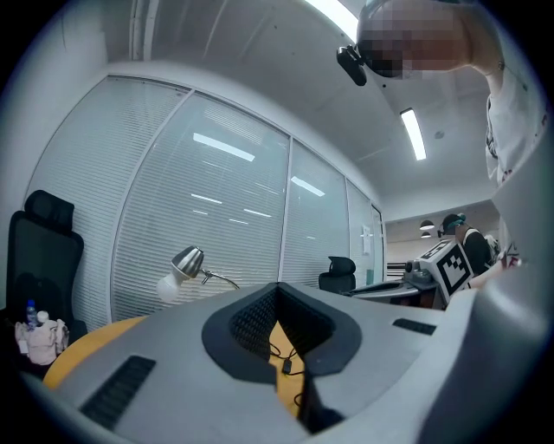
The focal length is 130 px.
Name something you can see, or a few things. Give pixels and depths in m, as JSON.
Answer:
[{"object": "lamp", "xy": [187, 259], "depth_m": 0.221}]

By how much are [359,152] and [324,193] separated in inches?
72.76

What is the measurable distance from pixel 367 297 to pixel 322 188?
146.9 cm

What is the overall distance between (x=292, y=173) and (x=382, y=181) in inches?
111.84

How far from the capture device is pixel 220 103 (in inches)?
36.57

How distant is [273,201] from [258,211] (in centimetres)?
16.9

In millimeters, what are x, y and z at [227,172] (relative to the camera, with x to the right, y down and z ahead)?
(-350, -344, 879)

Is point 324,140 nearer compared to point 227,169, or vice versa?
point 227,169

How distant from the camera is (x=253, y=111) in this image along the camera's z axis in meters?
1.10

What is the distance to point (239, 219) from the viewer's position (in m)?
0.87

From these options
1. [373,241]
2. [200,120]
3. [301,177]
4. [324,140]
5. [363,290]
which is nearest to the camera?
[363,290]

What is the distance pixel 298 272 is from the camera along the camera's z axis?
1.06 m

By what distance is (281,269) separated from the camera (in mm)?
971

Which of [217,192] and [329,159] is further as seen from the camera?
[329,159]

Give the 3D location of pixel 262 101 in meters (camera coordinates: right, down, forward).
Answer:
(-0.152, -1.383, 1.217)

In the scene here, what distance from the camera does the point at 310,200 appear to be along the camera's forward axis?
130.6 centimetres

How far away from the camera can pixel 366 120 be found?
169.4cm

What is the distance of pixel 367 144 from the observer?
6.761ft
